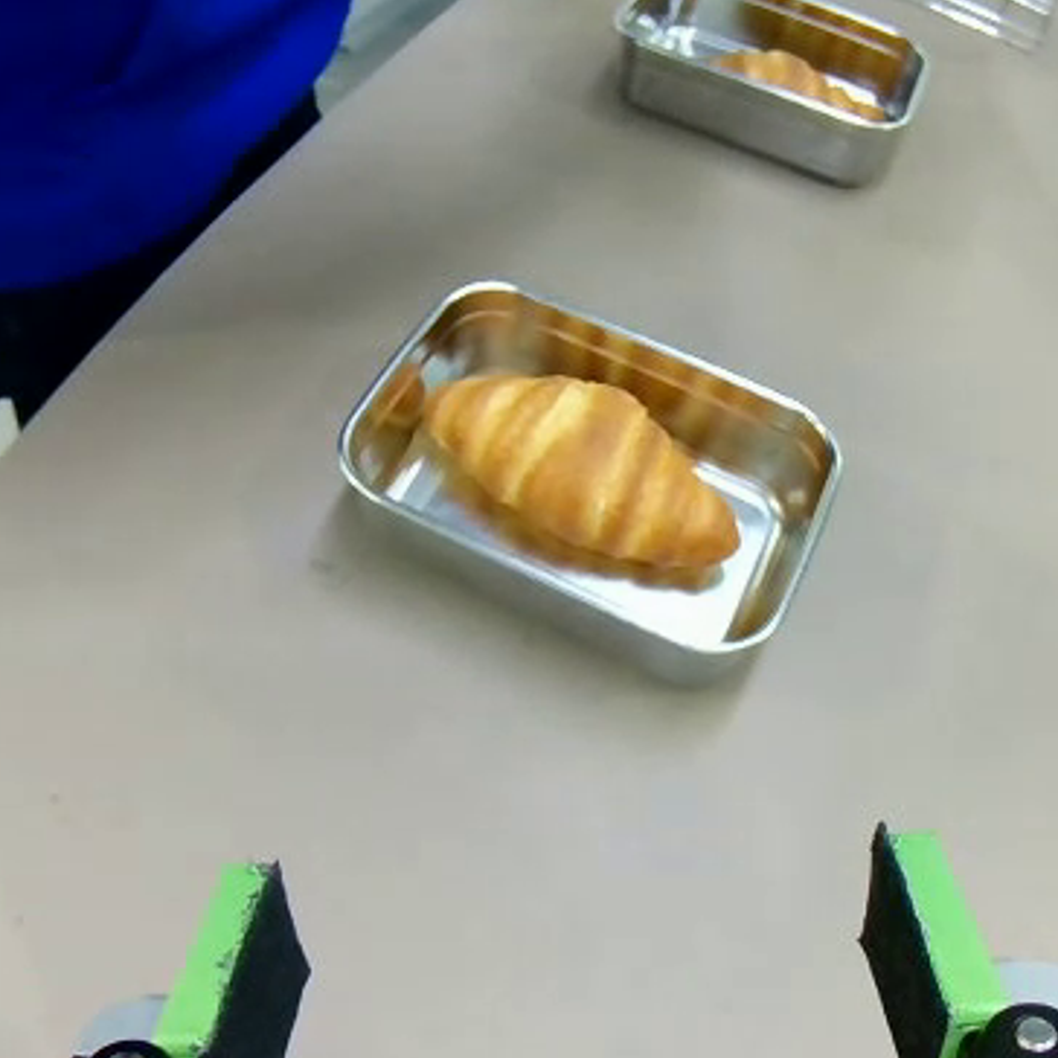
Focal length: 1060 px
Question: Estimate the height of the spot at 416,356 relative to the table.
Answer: Its height is 47 millimeters.

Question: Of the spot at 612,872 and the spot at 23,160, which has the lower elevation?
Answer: The spot at 612,872 is lower.

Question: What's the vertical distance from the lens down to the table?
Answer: It's 388 millimeters up.

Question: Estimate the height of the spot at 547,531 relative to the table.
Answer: Its height is 15 millimeters.

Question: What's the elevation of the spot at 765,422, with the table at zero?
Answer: It's 45 millimeters up.

